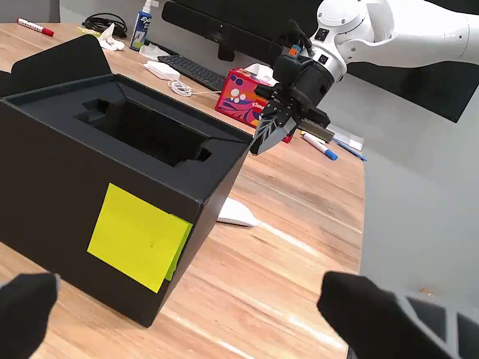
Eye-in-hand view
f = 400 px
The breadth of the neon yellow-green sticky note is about 81 mm.
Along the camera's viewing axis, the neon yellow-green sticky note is 349 mm out.
